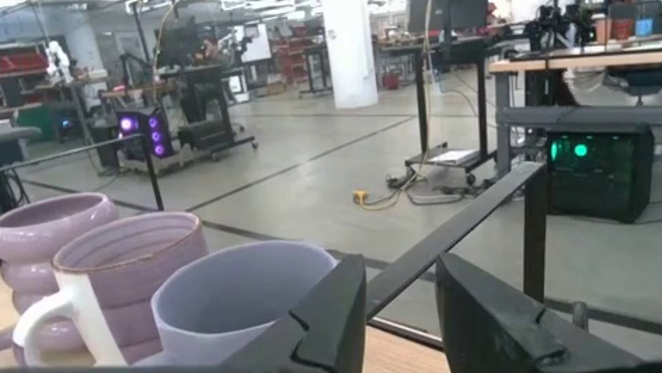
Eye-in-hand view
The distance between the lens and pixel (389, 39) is 5.48 m.
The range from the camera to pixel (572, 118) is 2.45 m.
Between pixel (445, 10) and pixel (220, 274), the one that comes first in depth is pixel (220, 274).
